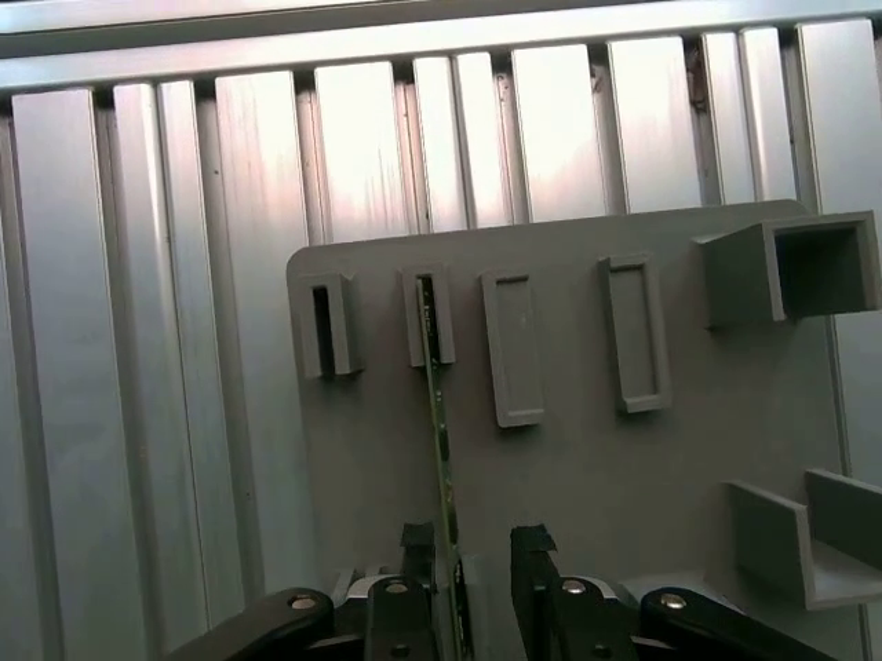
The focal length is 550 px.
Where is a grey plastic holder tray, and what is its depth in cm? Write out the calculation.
Position in the image: (638, 368)
Edges: (304, 433), (838, 430)
Size in pixels = sqrt((838 - 304)^2 + (433 - 430)^2) = 534 px
Physical size: about 20.9 cm
Depth = focal length * physical size / size in pixels = 550 * 20.9 / 534 = 21.5 cm
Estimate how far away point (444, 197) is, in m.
0.218
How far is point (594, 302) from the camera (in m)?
0.210
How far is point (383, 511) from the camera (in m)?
0.208
